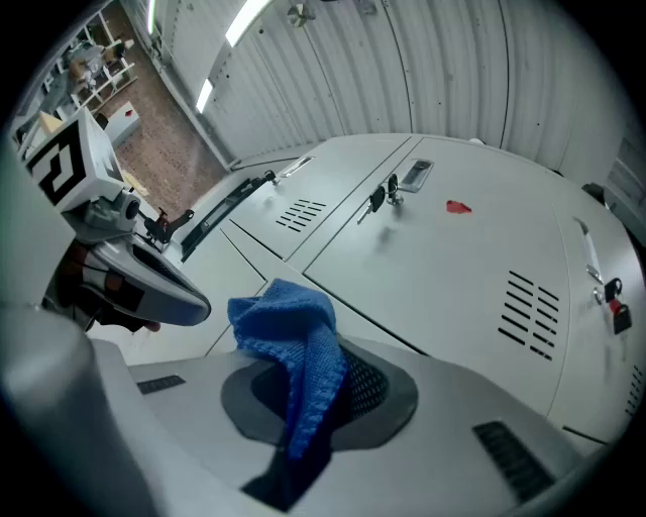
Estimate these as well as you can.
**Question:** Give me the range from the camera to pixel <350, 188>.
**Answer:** 22.3 centimetres

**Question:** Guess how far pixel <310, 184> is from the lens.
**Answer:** 27.7 centimetres

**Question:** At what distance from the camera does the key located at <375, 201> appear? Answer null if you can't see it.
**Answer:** 13.9 centimetres

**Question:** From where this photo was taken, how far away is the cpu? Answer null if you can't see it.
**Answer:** null

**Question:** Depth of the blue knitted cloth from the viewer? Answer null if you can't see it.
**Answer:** 8.7 centimetres

